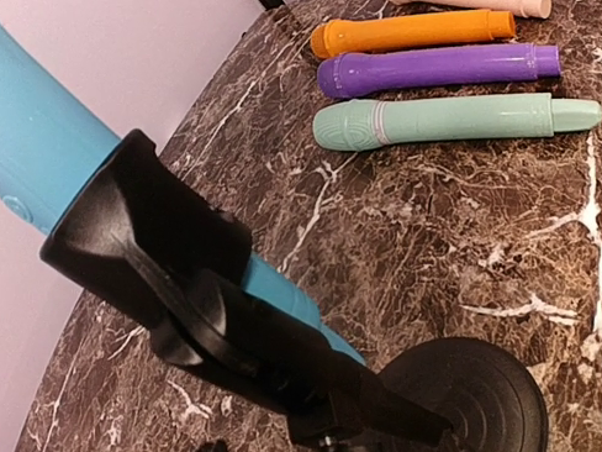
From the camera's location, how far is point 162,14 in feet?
2.109

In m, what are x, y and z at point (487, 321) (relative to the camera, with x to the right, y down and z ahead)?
(0.109, 0.056, 0.227)

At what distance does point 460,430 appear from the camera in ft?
0.609

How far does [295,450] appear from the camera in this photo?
25.3 cm

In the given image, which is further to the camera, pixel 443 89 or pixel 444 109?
pixel 443 89

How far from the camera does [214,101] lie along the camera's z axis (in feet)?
2.047

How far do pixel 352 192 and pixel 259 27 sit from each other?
501 mm

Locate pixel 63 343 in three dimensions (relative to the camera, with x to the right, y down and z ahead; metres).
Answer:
(-0.339, 0.164, 0.521)

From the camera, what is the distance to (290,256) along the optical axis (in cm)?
35.1

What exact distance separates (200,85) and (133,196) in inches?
27.03

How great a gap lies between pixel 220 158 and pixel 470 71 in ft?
1.027

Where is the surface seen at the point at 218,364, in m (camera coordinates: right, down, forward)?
(-0.017, 0.028, 0.081)

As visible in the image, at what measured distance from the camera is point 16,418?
1.663 ft

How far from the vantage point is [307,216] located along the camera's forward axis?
36.5cm

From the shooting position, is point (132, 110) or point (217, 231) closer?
point (217, 231)

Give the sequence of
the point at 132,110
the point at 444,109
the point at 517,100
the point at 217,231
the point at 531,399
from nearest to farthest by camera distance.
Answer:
the point at 217,231, the point at 531,399, the point at 517,100, the point at 444,109, the point at 132,110

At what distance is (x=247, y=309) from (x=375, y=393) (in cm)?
6.0

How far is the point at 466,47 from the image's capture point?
12.46 inches

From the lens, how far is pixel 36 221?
3.47 inches

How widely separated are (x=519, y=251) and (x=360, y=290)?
4.43 inches

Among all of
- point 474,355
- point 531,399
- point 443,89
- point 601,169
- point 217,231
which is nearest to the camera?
point 217,231

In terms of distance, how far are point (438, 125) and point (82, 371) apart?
47.9 centimetres

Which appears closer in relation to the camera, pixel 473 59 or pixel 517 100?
pixel 517 100
